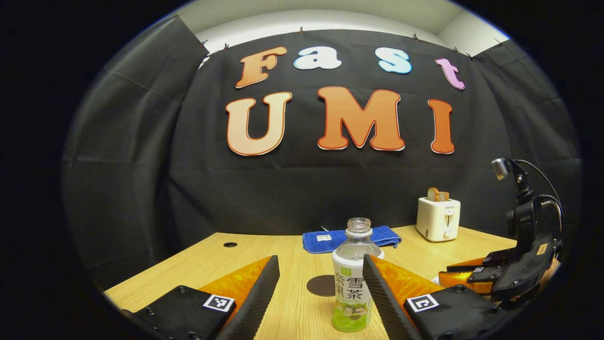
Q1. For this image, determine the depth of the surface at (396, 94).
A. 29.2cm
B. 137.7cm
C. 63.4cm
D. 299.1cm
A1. C. 63.4cm

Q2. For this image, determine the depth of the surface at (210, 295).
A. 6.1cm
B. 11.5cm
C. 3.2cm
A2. A. 6.1cm

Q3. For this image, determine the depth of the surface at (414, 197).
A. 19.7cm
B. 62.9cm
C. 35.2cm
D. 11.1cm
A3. B. 62.9cm

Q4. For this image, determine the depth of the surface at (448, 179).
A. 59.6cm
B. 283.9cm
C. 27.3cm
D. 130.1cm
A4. A. 59.6cm

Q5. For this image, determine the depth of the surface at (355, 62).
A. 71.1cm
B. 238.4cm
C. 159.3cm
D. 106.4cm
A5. A. 71.1cm

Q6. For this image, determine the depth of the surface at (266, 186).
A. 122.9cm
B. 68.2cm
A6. B. 68.2cm

